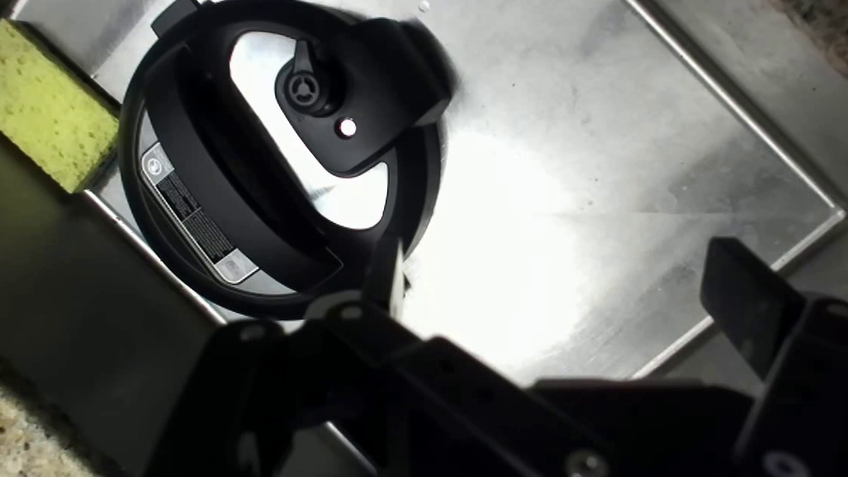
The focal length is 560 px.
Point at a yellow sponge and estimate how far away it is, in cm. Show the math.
Pixel: (44, 107)
Opposite edges: (10, 141), (77, 68)
Size in the image = √((77 − 10)² + (141 − 68)²) = 99 px
True size ≈ 7.5 cm
Depth = focal length × true size ÷ size in the image = 560 × 7.5 ÷ 99 = 42.4 cm
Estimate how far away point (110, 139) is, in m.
0.41
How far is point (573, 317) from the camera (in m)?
0.40
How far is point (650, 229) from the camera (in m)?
0.38
